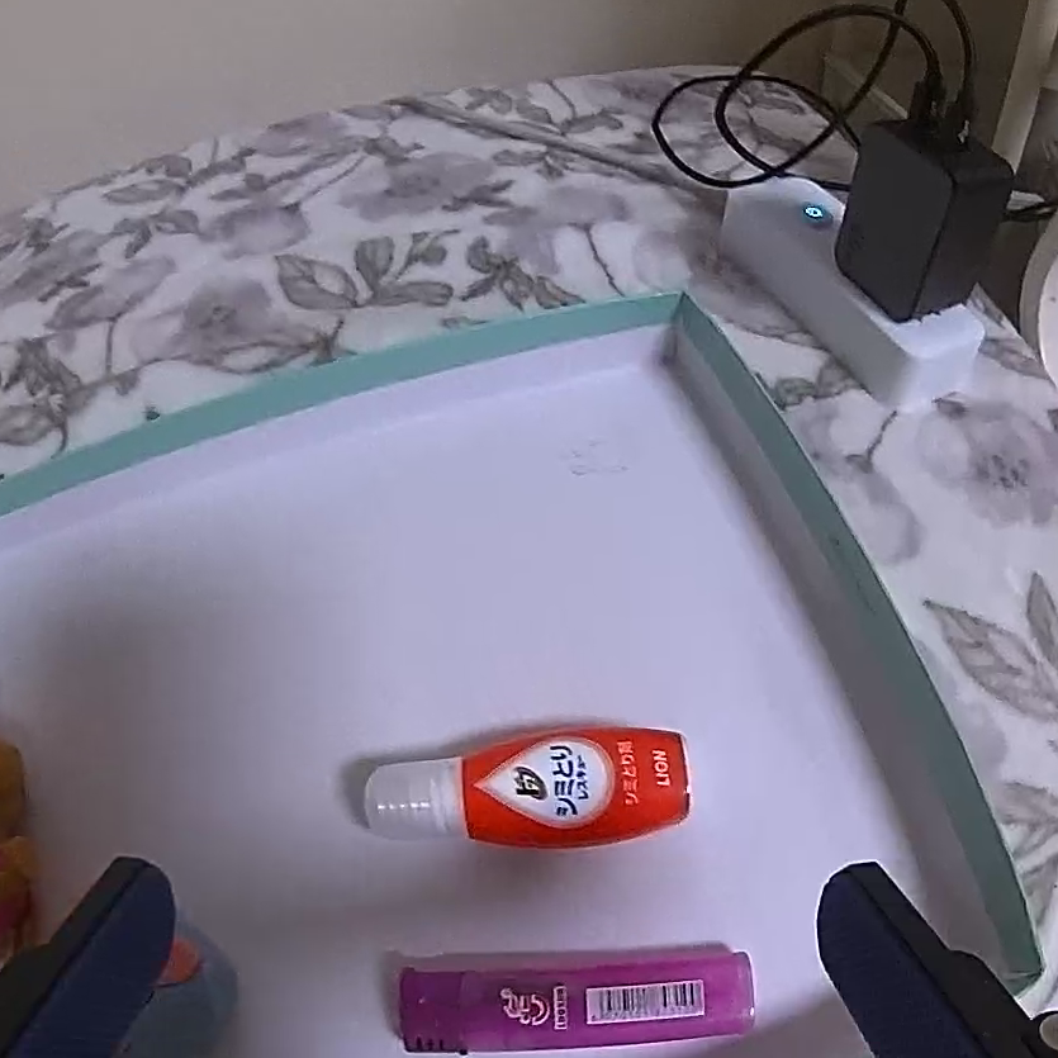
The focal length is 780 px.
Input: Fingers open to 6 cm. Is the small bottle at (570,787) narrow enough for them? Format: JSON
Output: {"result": true}
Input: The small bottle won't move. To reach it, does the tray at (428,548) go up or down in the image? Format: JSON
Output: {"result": "down"}
